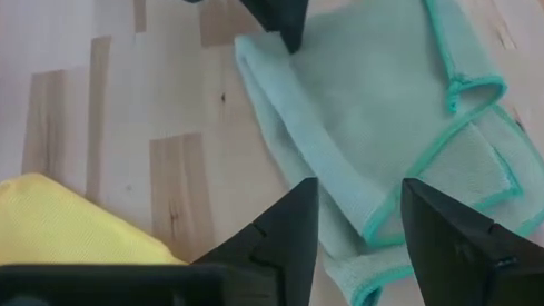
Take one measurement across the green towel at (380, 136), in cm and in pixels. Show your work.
Actual span ≈ 17.7 cm
Edges: (289, 182), (500, 77)
Span in pixels = √((500 - 289)² + (182 - 77)²) = 236 px
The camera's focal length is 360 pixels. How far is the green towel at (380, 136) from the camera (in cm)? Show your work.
Depth = focal length · actual span / span in pixels = 360 · 17.7 / 236 = 27.0 cm
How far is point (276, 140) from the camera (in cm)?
26.8
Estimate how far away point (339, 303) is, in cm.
22.7
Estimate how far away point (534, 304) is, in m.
0.049
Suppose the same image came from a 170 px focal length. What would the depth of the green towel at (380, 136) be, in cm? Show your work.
Depth = focal length · actual span / span in pixels = 170 · 17.7 / 236 = 12.8 cm
